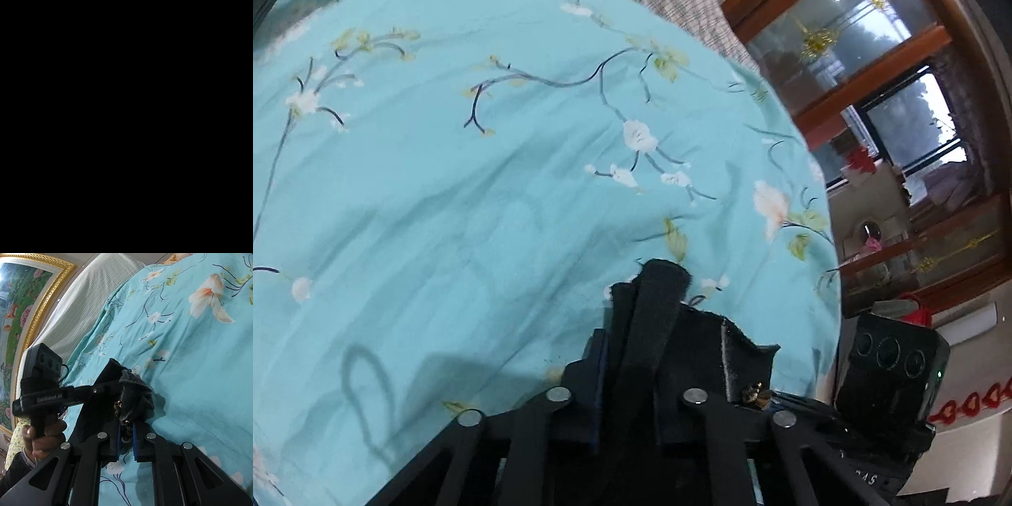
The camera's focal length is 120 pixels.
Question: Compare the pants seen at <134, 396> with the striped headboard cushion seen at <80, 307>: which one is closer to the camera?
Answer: The pants

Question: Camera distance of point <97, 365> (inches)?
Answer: About 14.6 in

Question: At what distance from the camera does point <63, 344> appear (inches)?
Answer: About 22.2 in

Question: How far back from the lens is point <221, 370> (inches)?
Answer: About 2.8 in

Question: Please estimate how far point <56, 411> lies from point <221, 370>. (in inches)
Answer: About 8.0 in

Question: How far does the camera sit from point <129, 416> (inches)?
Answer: About 4.2 in

